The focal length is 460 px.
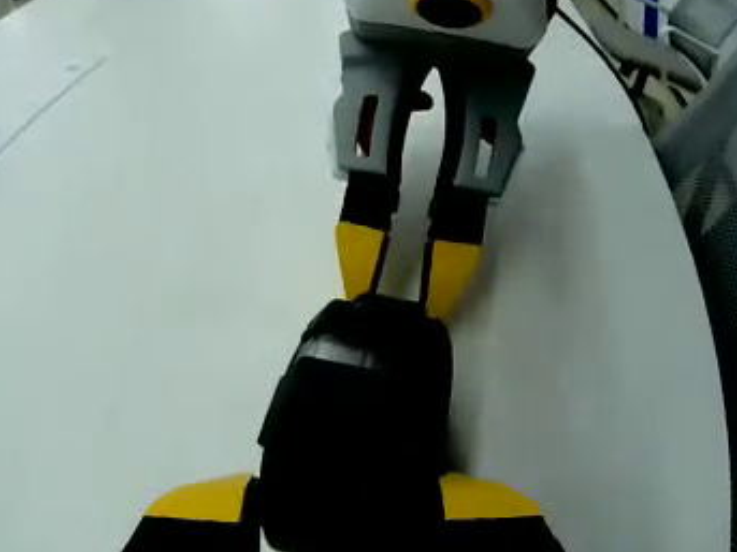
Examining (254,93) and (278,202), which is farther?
(254,93)

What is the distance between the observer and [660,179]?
0.314m

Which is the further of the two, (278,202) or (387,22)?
(278,202)

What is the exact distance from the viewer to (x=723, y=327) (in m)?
0.246

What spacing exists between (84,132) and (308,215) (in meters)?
0.240

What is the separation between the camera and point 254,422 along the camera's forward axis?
0.188m

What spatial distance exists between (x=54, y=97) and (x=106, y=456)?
40.5 cm

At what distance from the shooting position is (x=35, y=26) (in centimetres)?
57.1

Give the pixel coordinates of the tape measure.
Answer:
[362, 400]

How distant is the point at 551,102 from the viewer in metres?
0.375

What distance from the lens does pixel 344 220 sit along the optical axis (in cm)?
19.5

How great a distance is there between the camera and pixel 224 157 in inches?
11.85

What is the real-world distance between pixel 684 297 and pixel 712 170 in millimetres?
154

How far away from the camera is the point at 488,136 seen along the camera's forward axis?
19.3 cm

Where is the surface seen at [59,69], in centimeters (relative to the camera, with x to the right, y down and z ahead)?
(-38.0, -25.4, 42.1)

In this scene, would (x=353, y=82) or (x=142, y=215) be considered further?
(x=142, y=215)

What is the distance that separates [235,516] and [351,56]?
0.575 feet

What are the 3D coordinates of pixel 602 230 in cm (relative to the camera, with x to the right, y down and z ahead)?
(15.5, -2.9, 27.1)
